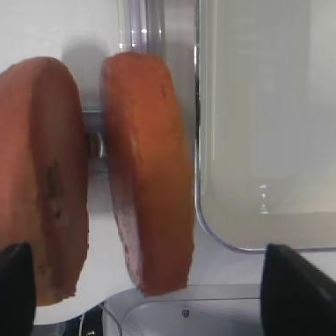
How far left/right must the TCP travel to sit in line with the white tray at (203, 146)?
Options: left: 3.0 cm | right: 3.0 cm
right: 3.0 cm
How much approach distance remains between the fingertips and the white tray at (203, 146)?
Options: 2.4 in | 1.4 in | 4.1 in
4.1 in
